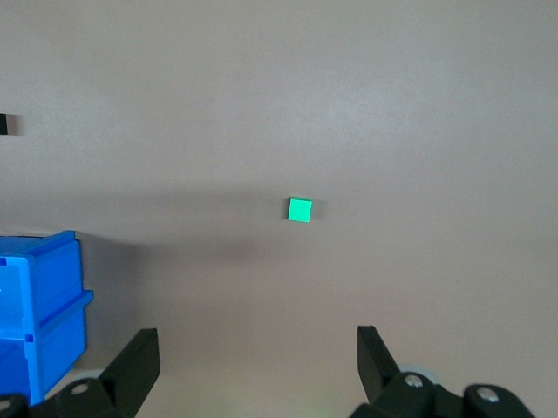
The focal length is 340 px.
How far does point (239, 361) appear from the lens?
654mm

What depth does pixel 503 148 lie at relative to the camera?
556 mm

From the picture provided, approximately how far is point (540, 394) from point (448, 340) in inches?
8.39

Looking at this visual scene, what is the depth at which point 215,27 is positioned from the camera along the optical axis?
1.760 ft

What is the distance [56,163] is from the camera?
1.938ft

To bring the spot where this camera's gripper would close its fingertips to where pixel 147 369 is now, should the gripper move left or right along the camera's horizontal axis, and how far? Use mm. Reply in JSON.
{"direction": "left", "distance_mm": 44}

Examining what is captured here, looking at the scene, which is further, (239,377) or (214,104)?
(239,377)

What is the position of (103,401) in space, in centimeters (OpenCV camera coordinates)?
(-5.2, 5.6, 9.8)

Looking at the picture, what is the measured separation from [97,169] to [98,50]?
0.648 feet

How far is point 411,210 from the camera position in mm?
583

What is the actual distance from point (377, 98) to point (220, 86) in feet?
0.851

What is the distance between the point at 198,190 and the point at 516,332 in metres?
0.639

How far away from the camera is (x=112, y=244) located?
0.617m

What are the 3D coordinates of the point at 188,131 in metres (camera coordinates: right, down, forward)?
(-0.157, -0.133, 0.571)

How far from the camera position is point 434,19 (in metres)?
0.522

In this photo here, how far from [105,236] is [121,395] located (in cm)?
56.6

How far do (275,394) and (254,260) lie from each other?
11.06 inches

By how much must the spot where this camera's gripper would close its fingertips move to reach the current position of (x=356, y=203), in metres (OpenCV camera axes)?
(0.141, -0.072, 0.421)

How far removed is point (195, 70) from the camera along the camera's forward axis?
21.70 inches

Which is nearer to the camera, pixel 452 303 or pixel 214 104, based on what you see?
pixel 214 104

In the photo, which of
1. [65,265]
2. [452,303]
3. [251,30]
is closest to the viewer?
[251,30]

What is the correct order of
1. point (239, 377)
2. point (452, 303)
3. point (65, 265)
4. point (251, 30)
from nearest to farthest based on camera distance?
point (251, 30) → point (65, 265) → point (452, 303) → point (239, 377)

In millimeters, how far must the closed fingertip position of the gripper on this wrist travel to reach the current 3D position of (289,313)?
485

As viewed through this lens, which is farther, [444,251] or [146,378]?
[444,251]

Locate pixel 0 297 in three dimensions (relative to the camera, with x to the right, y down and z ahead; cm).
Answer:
(-51.7, 16.1, 61.6)

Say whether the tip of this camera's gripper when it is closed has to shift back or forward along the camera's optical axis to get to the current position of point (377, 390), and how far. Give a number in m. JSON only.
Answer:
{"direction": "back", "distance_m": 0.046}

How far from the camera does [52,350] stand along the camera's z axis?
0.539 meters
